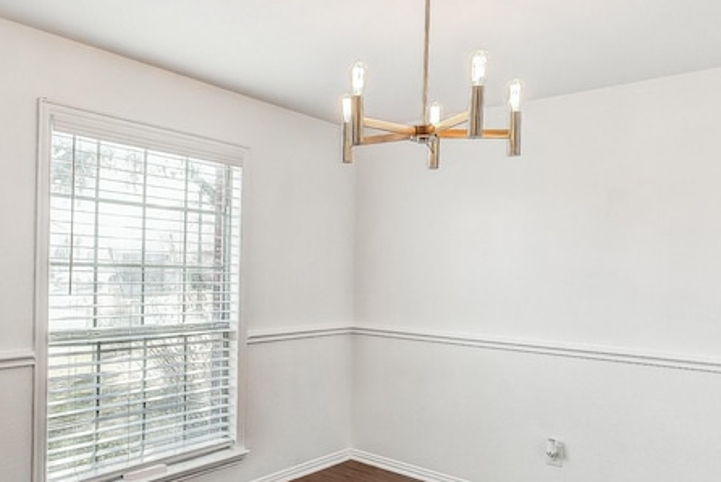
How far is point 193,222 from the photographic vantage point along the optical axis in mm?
3345

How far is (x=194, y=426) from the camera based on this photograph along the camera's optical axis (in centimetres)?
336

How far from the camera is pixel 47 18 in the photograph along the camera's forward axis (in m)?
2.54

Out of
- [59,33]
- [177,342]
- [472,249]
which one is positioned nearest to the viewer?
[59,33]

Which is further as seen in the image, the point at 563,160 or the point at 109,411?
the point at 563,160

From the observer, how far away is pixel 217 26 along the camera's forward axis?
2.59m

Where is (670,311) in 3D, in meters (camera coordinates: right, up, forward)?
(1.74, -0.40, 3.08)

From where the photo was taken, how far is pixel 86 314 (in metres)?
2.84

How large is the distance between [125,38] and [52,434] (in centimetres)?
200

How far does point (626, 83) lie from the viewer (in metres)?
3.26

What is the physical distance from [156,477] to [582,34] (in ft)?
10.6

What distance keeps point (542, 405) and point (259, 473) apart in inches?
75.9

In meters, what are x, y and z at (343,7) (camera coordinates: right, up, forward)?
(-0.07, 1.01, 2.37)

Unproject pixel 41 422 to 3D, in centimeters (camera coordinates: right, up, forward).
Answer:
(-154, -88, 263)

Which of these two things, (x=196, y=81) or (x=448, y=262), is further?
(x=448, y=262)

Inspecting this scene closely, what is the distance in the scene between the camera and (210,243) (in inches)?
136

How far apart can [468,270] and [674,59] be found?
1.76 meters

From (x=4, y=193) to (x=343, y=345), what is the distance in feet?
8.57

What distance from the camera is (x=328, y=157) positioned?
429 centimetres

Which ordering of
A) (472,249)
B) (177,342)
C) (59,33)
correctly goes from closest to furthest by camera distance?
1. (59,33)
2. (177,342)
3. (472,249)

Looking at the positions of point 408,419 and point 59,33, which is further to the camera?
point 408,419

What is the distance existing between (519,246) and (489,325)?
1.90 ft

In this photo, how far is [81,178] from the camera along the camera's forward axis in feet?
9.27
